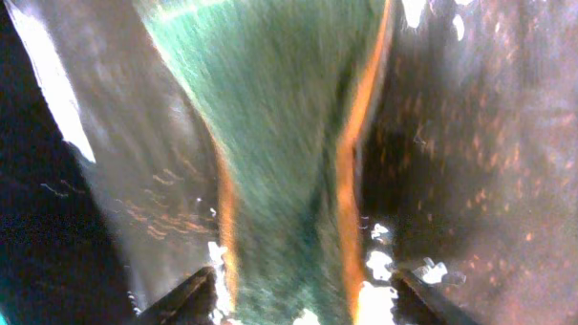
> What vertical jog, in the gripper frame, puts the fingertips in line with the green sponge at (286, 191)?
up by 2.2 centimetres
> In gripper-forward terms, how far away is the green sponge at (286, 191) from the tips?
1.9 centimetres
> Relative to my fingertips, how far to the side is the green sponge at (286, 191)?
left by 0.5 centimetres
